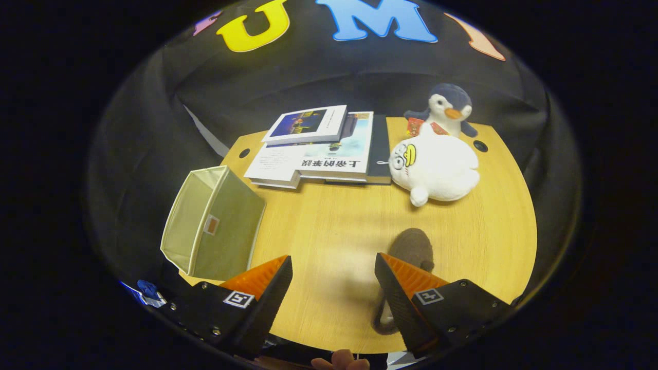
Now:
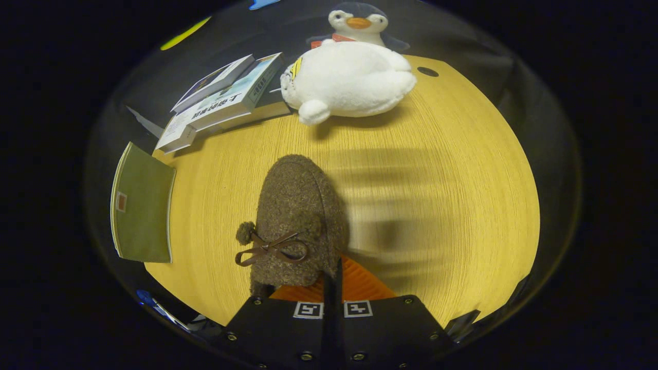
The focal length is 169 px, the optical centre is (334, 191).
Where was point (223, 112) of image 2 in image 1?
[340, 173]
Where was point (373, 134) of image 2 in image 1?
[445, 211]
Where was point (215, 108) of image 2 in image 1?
[333, 167]
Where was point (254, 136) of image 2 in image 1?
[360, 197]
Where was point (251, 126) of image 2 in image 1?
[354, 186]
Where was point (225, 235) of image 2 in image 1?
[333, 270]
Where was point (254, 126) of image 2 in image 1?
[358, 187]
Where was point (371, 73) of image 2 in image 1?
[458, 177]
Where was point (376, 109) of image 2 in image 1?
[454, 198]
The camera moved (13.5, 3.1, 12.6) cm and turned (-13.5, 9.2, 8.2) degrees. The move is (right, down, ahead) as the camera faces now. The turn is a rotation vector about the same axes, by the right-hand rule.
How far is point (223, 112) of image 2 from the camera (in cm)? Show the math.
Match in image 1: (340, 173)
Lens distortion: too large to triangulate
Estimated depth ≈ 20.8 cm
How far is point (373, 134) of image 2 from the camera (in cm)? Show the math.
Match in image 1: (445, 211)
Lens distortion: too large to triangulate
Estimated depth ≈ 22.1 cm
